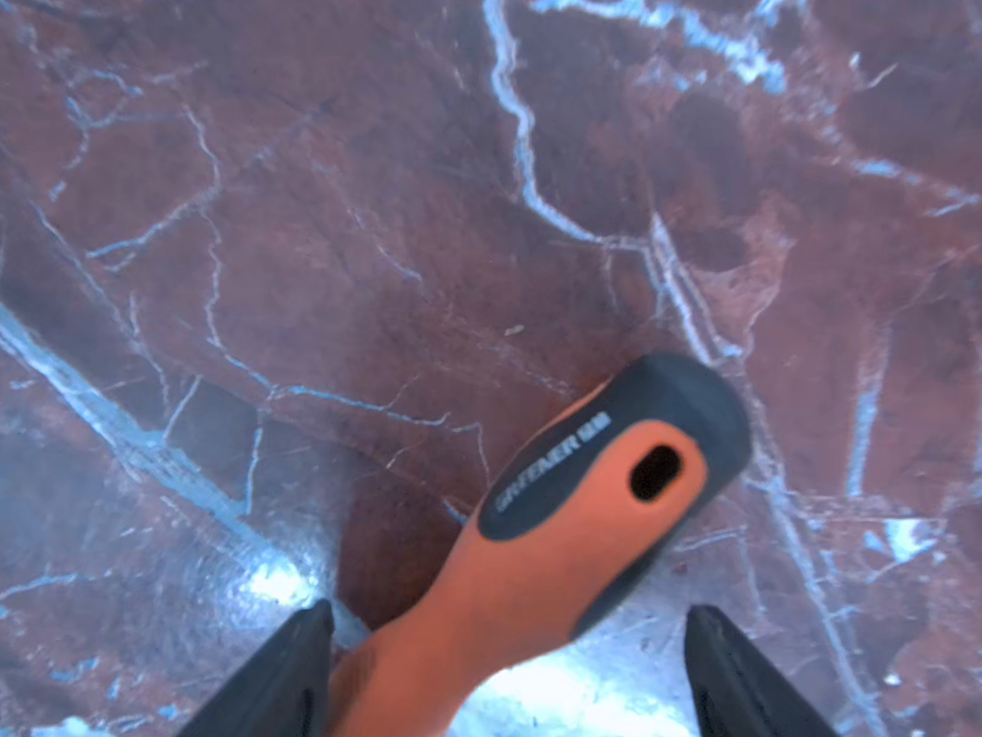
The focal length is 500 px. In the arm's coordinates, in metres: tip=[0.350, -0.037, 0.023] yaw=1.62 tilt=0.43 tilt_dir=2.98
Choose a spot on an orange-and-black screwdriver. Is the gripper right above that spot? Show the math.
Orange-and-black screwdriver: at (566, 548)
Spot straight below the gripper: (505, 633)
Offset right in the picture ≈ 0.008 m
Offset up in the picture ≈ 0.022 m
Picture right, in the arm's axes = (cos(yaw), sin(yaw)) = (cos(1.62), sin(1.62)) = (-0.049, 0.999)
Picture up, in the arm's axes = (-sin(yaw), cos(yaw)) = (-0.999, -0.049)
Move = offset right * picture right + offset up * picture up = 0.008 * (-0.049, 0.999) + 0.022 * (-0.999, -0.049) = (-0.022, 0.007) m
New position = tip + move = (0.350, -0.037) + (-0.022, 0.007) = (0.328, -0.030) m
Distance to move = sqrt((-0.022)^2 + 0.007^2) = 0.023 m
Lined up (within 0.02 m)? 0.023 >= 0.02, so no
